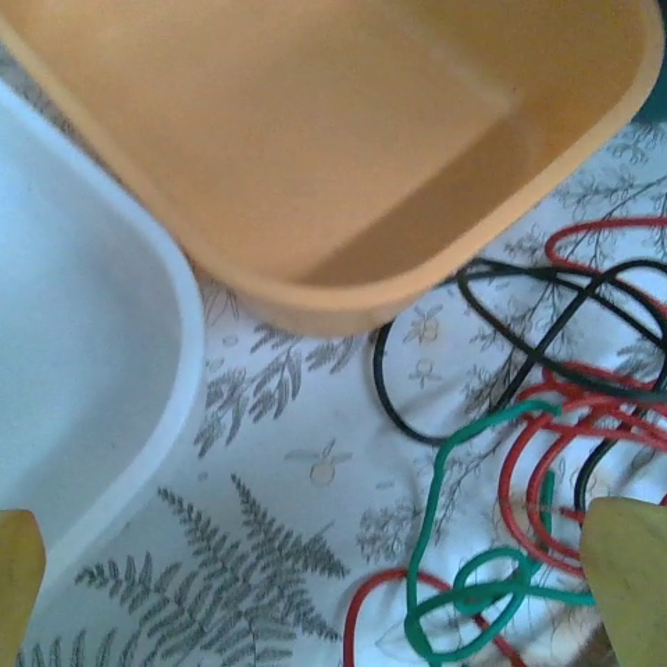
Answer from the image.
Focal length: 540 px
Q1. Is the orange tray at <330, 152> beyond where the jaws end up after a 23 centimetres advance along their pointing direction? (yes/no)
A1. no

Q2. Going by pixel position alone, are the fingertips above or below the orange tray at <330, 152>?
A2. In the picture, the fingertips are below the orange tray at <330, 152>.

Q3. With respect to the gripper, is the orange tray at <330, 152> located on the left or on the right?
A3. The answer is right.

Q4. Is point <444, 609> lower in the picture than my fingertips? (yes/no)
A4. Yes.

